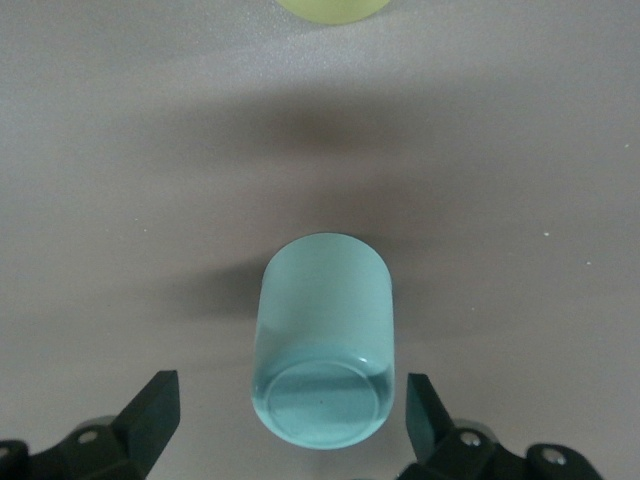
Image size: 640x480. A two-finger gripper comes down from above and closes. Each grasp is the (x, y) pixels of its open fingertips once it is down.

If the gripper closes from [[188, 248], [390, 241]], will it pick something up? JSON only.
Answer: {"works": false, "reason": "misses"}

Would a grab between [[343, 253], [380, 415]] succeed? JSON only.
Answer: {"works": true}

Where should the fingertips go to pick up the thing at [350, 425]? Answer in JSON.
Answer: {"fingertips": [[233, 340], [412, 340]]}

